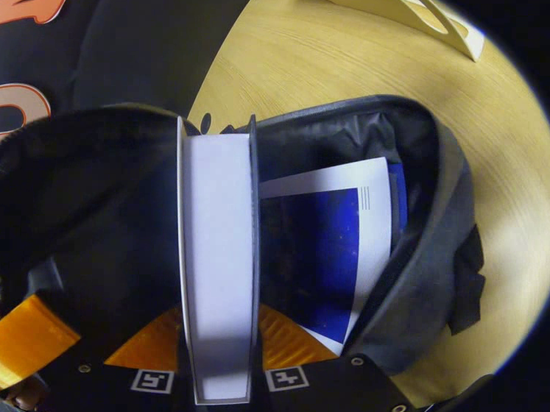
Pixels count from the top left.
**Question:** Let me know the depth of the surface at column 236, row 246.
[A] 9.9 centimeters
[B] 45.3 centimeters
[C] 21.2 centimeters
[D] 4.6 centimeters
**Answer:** [A]

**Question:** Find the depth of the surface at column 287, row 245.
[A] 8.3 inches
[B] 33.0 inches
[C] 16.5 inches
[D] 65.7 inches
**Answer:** [A]

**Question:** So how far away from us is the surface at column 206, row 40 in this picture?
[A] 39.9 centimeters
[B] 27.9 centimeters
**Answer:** [A]

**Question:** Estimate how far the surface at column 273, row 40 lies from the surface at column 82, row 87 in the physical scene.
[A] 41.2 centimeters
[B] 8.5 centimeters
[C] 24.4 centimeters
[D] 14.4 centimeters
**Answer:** [A]

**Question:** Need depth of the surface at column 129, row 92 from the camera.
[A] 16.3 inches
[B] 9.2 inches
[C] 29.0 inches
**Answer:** [A]

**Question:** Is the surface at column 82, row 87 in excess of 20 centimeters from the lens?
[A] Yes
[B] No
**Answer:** [A]

